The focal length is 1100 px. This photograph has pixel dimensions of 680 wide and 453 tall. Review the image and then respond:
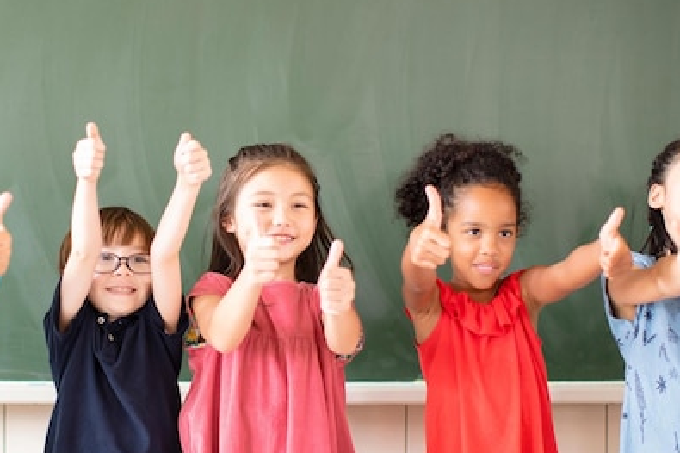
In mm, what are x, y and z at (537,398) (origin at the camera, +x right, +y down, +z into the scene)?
(443, 386, 2497)

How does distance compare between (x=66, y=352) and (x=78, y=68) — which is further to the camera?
(x=78, y=68)

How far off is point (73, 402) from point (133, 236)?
38 cm

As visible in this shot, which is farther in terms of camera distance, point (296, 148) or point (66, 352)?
point (296, 148)

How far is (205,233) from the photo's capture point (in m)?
2.76

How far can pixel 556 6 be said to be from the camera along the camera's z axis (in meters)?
2.85

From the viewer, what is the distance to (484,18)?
112 inches

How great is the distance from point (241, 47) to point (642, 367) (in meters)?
1.23

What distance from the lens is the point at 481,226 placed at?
8.22ft

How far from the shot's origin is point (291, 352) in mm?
2284

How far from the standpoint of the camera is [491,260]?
248 cm

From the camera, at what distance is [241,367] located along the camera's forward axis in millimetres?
2269

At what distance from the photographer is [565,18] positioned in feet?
9.36

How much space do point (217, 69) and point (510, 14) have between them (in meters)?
0.75

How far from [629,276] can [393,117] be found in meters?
0.74

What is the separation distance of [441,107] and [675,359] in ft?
2.82

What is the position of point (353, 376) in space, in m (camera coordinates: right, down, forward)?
(0.03, 0.38, 2.81)

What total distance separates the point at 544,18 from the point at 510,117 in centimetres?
27

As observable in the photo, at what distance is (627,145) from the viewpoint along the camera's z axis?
9.37 ft

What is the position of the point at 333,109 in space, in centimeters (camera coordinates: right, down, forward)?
(-2, -29, 279)
